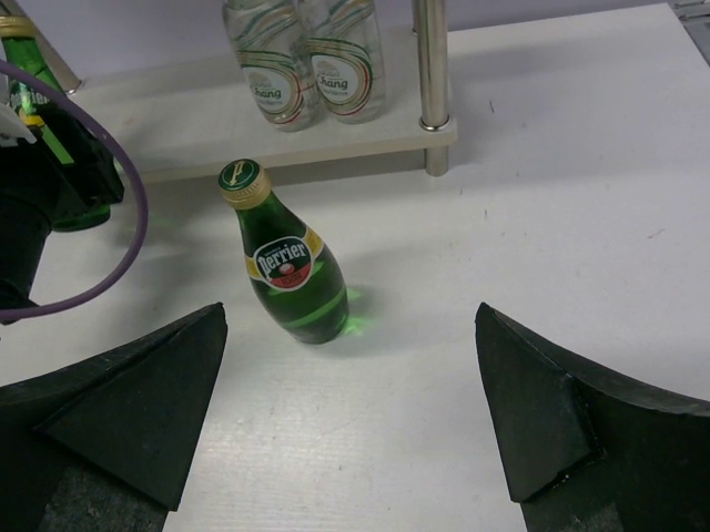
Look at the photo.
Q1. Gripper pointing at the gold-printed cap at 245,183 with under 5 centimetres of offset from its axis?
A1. No

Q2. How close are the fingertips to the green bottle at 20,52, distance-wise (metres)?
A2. About 0.411 metres.

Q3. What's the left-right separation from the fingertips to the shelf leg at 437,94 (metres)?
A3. For the shelf leg at 437,94: 0.068 metres right.

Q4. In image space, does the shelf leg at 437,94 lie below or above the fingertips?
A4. In the image, the shelf leg at 437,94 is above the fingertips.

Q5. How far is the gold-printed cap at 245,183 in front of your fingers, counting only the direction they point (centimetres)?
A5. Estimated 11.0 centimetres.

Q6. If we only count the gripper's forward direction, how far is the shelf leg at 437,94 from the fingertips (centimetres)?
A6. Around 27.9 centimetres forward.

